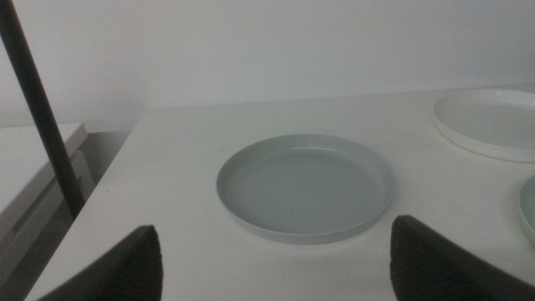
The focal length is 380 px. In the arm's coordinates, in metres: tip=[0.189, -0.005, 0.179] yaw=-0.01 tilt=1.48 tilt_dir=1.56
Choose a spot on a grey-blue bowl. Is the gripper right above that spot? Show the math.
Grey-blue bowl: pixel (305, 186)
Spot straight below the gripper: below the picture
Gap right in the picture ≈ 0.029 m
Gap up in the picture ≈ 0.256 m
Picture right, in the arm's axes = (cos(yaw), sin(yaw)) = (cos(-0.01), sin(-0.01)) = (1.000, -0.010)
Picture up, in the arm's axes = (-sin(yaw), cos(yaw)) = (0.010, 1.000)
Move = gap right × picture right + gap up × picture up = 0.029 × (1.000, -0.010) + 0.256 × (0.010, 1.000) = (0.032, 0.256) m
New position = tip + move = (0.189, -0.005) + (0.032, 0.256) = (0.221, 0.251) m
Length of the move = √(0.032² + 0.256²) = 0.258 m
Lined up (within 0.02 m)? 0.258 ≥ 0.02, so no
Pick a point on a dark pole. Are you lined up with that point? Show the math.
Dark pole: pixel (38, 109)
Spot straight below the gripper: below the picture
Gap right in the picture ≈ -0.245 m
Gap up in the picture ≈ 0.287 m
Picture right, in the arm's axes = (cos(yaw), sin(yaw)) = (cos(-0.01), sin(-0.01)) = (1.000, -0.010)
Picture up, in the arm's axes = (-sin(yaw), cos(yaw)) = (0.010, 1.000)
Move = gap right × picture right + gap up × picture up = -0.245 × (1.000, -0.010) + 0.287 × (0.010, 1.000) = (-0.242, 0.289) m
New position = tip + move = (0.189, -0.005) + (-0.242, 0.289) = (-0.053, 0.284) m
Length of the move = √((-0.242)² + 0.289²) = 0.377 m
Lined up (within 0.02 m)? 0.377 ≥ 0.02, so no
